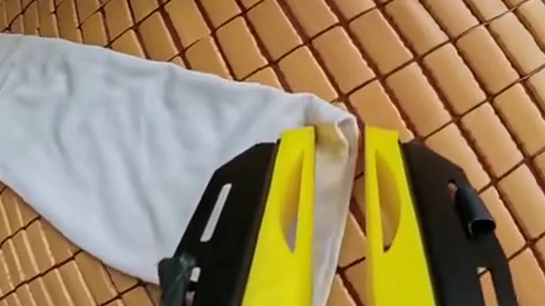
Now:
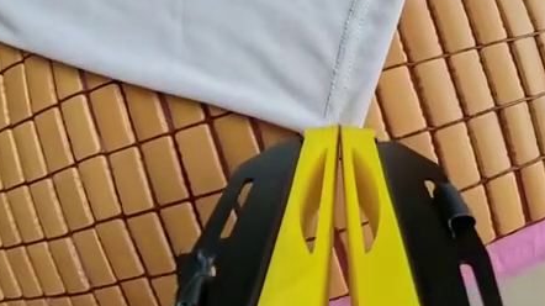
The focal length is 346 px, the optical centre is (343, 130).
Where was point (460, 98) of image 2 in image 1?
[483, 161]
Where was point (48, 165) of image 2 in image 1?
[93, 301]
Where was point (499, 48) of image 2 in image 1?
[514, 92]
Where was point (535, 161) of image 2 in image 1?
out of view
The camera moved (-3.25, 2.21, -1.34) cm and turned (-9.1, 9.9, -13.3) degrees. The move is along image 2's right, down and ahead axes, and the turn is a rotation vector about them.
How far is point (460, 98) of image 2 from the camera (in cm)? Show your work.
Match in image 1: (483, 161)
Lens distortion: too large to triangulate
Depth by eye ≈ 22.3 cm
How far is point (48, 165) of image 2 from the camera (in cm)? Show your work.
Match in image 1: (93, 301)
Lens distortion: too large to triangulate
Depth by eye ≈ 19.0 cm
